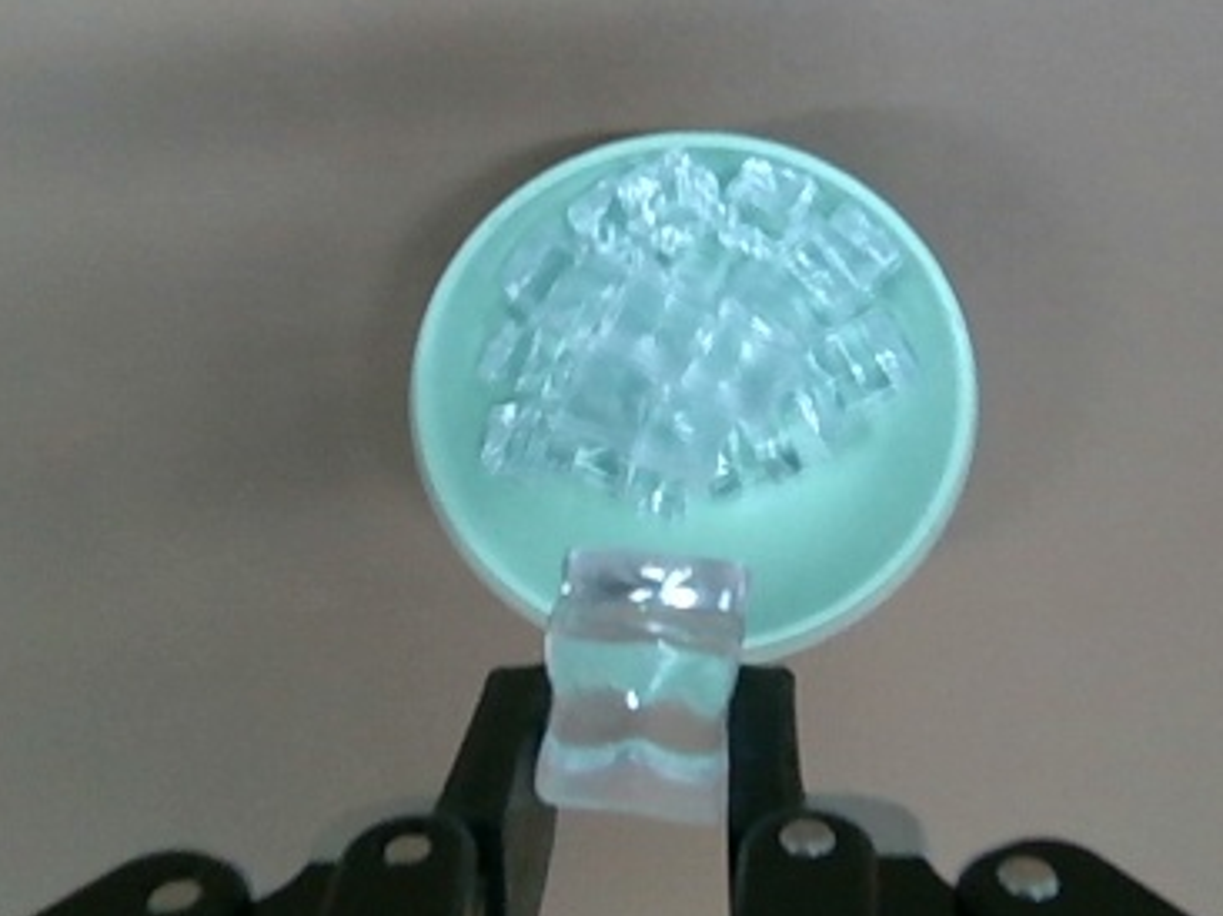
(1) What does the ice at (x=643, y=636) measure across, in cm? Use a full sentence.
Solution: To fit around the ice at (x=643, y=636), the fingers should spread 2.2 cm.
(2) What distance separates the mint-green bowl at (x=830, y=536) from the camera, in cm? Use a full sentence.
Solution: Measured from the camera, the mint-green bowl at (x=830, y=536) is 33.6 cm away.
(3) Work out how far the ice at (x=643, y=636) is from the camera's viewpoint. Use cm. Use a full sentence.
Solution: In camera coordinates, the ice at (x=643, y=636) has a depth of 15.8 cm.
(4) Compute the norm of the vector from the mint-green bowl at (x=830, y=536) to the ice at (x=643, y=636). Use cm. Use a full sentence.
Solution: Measured point to point, the mint-green bowl at (x=830, y=536) and the ice at (x=643, y=636) are 18.4 cm apart.
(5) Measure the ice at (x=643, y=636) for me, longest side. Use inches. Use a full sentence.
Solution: At its longest, the ice at (x=643, y=636) measures roughly 1.3 in.
